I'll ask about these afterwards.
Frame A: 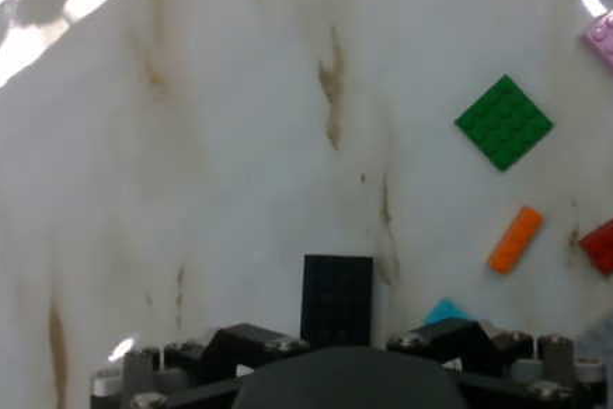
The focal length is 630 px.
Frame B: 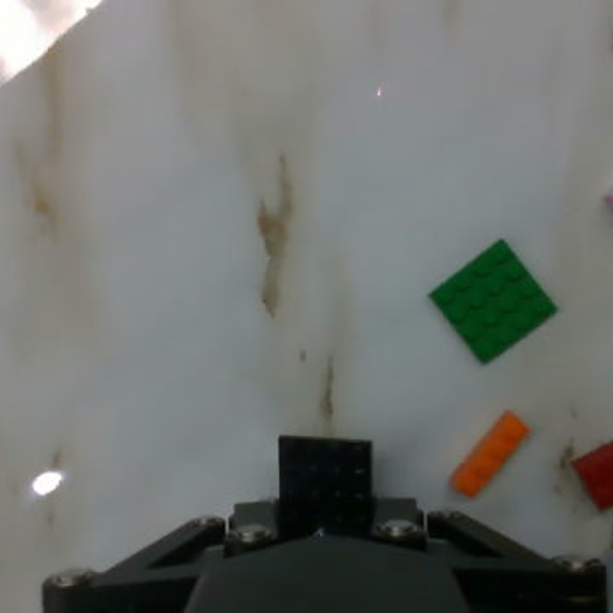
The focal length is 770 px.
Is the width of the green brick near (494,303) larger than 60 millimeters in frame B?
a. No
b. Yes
a
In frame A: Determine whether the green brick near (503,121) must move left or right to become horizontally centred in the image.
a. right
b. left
b
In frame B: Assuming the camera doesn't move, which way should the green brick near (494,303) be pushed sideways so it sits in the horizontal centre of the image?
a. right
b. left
b
